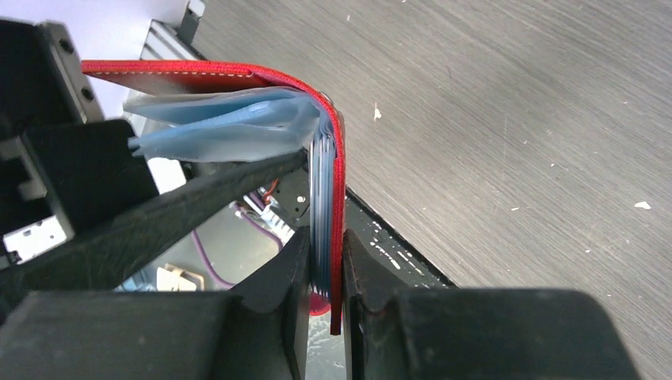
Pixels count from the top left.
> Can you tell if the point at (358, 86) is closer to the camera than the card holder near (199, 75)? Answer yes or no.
No.
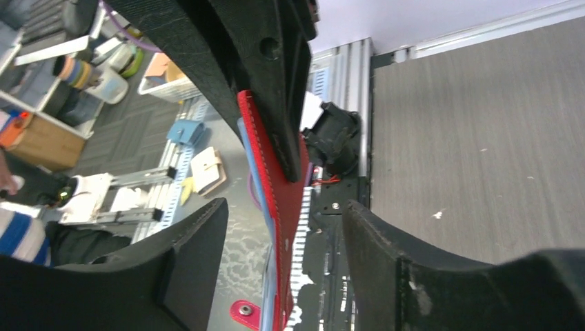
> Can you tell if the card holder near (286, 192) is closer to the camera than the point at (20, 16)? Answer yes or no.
Yes.
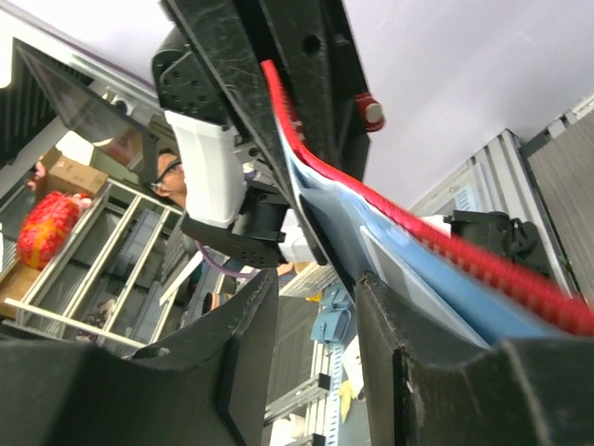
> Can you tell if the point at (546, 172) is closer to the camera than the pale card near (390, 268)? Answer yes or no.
No.
